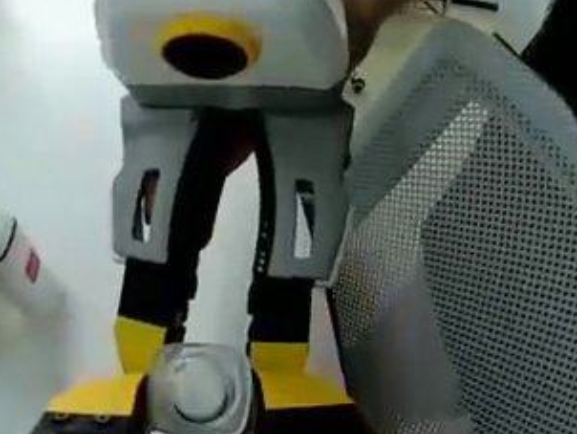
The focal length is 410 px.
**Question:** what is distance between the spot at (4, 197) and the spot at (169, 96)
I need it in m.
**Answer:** 0.222 meters.

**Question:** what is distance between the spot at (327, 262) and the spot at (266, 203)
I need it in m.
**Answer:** 0.031 meters.

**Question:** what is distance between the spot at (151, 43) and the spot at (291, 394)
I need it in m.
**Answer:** 0.098 meters.

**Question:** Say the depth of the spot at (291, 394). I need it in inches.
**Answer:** 3.9 inches.

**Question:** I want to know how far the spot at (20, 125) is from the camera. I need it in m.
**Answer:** 0.305 meters.

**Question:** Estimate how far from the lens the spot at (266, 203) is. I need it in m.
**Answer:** 0.147 meters.

